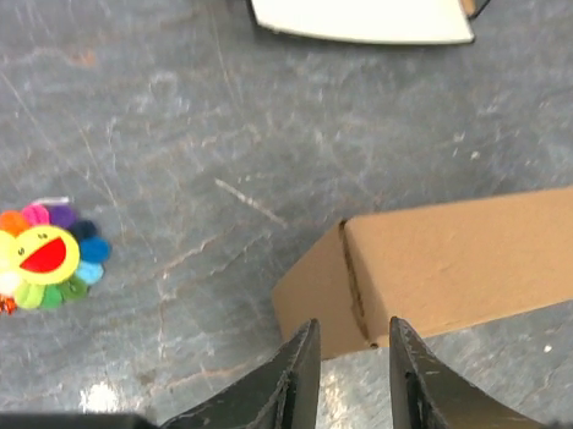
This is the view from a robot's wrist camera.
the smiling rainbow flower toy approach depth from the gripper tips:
0.129 metres
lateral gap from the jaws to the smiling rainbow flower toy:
0.213 metres to the left
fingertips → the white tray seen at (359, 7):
0.383 metres
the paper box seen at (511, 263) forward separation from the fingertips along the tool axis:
0.072 metres
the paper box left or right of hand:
right
